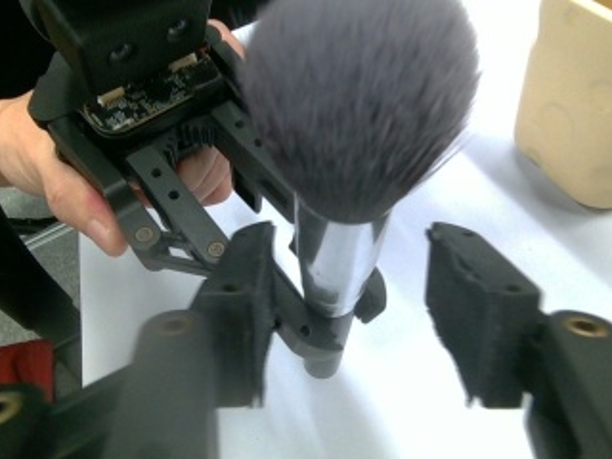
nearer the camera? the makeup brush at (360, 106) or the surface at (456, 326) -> The makeup brush at (360, 106)
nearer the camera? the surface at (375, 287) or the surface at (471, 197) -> The surface at (375, 287)
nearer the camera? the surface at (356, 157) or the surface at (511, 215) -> The surface at (356, 157)
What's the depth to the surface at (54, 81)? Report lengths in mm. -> 146 millimeters
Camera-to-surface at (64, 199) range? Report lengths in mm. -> 142 millimeters
